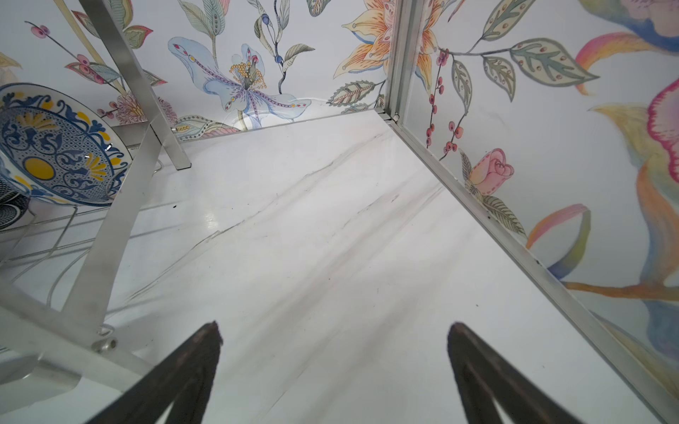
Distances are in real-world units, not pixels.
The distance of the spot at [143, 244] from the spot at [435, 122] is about forty-six centimetres.
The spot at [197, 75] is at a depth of forty-one centimetres.
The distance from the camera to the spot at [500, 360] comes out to seven centimetres.
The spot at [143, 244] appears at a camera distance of twenty-six centimetres.
